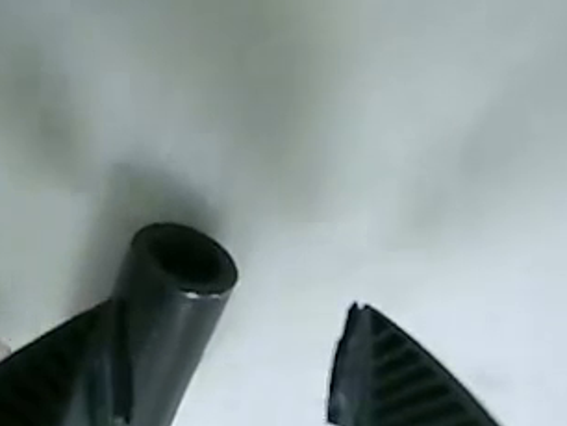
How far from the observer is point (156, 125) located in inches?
5.32

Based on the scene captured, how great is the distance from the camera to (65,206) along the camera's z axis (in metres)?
0.14

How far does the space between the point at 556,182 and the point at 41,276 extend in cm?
9.0

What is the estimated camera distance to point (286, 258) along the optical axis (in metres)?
0.15

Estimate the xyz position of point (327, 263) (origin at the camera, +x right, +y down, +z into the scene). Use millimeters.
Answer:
(8, 9, 148)

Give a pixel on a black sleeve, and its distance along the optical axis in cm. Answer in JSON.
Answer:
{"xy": [169, 328], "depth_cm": 12.8}

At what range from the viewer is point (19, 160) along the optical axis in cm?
13.9

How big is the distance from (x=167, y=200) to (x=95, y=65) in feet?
0.09

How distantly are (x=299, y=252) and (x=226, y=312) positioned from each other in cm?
1.9

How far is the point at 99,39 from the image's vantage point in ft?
0.42

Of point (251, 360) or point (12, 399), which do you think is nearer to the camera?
point (12, 399)

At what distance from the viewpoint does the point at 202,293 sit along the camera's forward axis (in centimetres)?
12.5

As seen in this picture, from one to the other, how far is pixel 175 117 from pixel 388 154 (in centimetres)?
3.5

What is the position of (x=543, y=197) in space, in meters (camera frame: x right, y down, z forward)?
(0.041, -0.003, 0.139)

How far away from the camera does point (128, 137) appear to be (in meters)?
0.14

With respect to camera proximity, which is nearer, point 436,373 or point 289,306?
point 436,373

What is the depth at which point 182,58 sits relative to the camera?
0.13m

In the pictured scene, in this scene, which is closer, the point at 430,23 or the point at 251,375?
the point at 430,23
